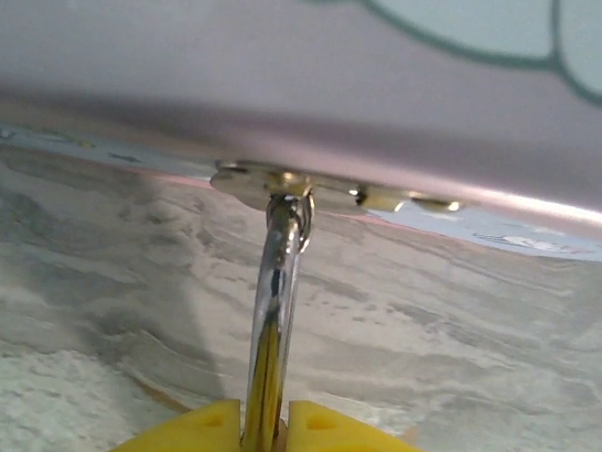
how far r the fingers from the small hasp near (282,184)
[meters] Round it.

0.05 m, roughly.

